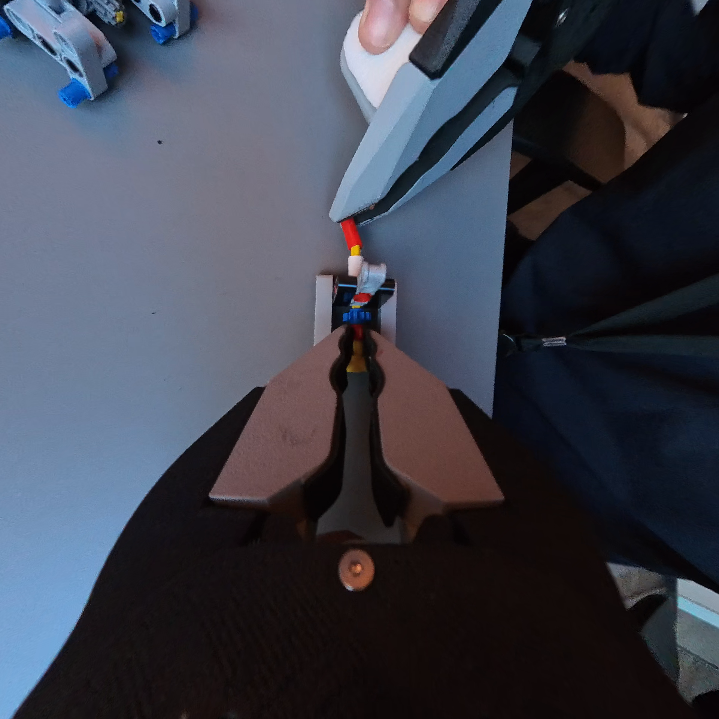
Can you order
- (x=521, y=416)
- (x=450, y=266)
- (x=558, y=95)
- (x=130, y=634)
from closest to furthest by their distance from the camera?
1. (x=130, y=634)
2. (x=450, y=266)
3. (x=521, y=416)
4. (x=558, y=95)

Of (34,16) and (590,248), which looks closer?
(34,16)

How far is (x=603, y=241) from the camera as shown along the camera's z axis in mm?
246

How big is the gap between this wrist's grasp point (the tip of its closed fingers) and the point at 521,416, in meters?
0.195

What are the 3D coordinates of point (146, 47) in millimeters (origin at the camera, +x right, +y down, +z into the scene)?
(-88, -129, 124)

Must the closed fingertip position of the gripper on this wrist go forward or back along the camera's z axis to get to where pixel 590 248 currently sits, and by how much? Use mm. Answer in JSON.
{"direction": "forward", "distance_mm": 99}

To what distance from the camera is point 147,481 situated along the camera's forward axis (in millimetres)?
118

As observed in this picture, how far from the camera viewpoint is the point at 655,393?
20.4 cm

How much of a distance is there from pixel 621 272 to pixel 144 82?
12.21 inches

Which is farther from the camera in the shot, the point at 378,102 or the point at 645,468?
the point at 645,468

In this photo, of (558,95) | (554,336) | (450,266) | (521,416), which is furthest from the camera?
(558,95)

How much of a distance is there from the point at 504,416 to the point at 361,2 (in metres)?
0.309

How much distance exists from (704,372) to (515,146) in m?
0.243

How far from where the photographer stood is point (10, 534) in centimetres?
10.0

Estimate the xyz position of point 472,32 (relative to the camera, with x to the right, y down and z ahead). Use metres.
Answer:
(0.037, -0.108, 0.099)

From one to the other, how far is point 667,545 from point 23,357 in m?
0.368

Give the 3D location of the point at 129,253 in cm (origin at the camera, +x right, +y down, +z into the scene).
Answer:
(-9.1, -4.2, 11.9)

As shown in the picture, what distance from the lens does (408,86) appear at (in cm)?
11.0

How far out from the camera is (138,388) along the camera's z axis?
118 millimetres

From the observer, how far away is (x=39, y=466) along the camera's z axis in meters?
0.104

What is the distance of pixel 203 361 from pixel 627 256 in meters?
0.298

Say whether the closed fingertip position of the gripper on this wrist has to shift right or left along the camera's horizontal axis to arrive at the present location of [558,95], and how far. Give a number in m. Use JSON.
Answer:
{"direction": "right", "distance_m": 0.195}

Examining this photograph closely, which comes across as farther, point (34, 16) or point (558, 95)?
point (558, 95)

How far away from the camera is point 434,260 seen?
0.616 feet

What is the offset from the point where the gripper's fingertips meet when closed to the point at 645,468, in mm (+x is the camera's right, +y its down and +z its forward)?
(198, 90, 57)

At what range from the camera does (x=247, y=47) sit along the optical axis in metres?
0.143
